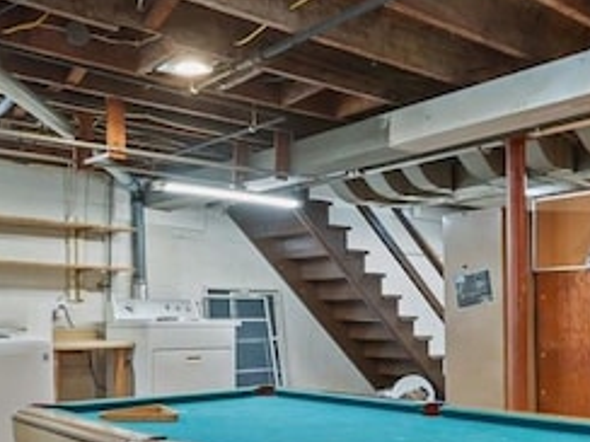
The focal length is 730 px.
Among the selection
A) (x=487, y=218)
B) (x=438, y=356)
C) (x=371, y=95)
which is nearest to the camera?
(x=371, y=95)

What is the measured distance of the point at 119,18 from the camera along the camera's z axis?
340 cm

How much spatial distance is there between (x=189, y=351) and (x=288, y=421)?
11.1 ft

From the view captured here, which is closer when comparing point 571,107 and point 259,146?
point 571,107

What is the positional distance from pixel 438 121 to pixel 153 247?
11.9 ft

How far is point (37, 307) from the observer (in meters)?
6.16

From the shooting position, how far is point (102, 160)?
494 cm

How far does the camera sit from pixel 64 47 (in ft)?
12.3

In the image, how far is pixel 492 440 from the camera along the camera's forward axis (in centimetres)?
232

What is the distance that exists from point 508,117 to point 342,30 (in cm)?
95

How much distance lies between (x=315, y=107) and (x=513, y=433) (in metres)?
2.85

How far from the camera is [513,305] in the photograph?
4.31 metres

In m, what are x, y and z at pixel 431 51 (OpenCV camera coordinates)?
(0.71, -0.84, 3.90)

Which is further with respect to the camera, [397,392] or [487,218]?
[397,392]

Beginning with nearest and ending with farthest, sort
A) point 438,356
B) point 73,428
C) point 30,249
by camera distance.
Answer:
point 73,428 < point 30,249 < point 438,356

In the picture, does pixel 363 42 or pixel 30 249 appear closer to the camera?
pixel 363 42

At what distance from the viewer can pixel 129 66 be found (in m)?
3.97

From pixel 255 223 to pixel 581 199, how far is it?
3441mm

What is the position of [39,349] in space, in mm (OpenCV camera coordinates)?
(-1836, 944, 5284)

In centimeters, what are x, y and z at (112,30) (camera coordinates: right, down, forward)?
(-89, -91, 382)

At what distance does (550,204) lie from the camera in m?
4.86

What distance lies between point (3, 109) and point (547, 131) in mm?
3104

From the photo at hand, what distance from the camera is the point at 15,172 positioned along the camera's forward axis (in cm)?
617
